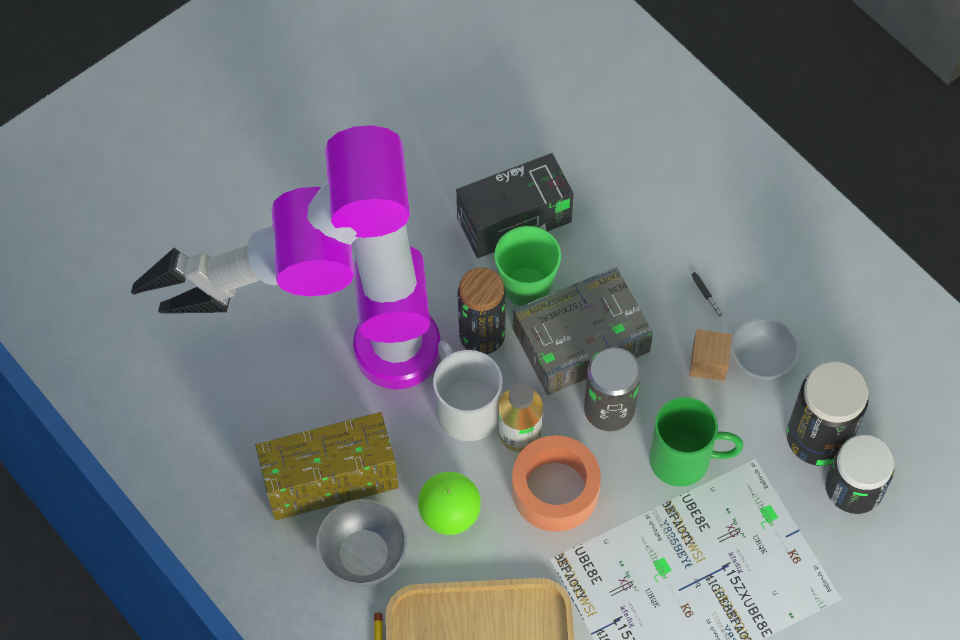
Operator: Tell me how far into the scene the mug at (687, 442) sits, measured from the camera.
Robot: 2.48 m.
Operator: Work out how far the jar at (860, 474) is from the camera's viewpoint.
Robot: 2.36 m.
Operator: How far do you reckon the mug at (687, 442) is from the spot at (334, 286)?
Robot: 0.56 m.
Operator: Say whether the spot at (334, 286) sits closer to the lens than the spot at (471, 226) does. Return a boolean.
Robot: True
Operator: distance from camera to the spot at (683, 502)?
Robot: 2.45 m.
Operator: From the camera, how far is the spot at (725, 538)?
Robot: 2.43 m.
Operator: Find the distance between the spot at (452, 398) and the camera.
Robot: 2.51 m.
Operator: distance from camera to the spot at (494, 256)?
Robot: 2.61 m.
